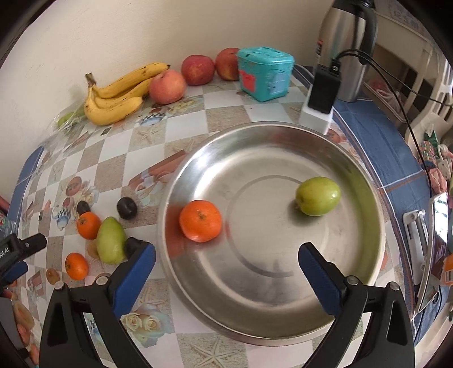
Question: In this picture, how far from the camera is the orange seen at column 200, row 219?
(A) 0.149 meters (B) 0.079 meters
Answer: (A) 0.149 meters

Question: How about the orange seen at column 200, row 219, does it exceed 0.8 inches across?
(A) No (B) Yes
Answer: (B) Yes

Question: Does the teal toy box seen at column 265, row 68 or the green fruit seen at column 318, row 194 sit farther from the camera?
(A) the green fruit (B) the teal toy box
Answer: (B) the teal toy box

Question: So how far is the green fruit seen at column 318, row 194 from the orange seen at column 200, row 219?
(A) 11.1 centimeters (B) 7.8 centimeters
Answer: (A) 11.1 centimeters

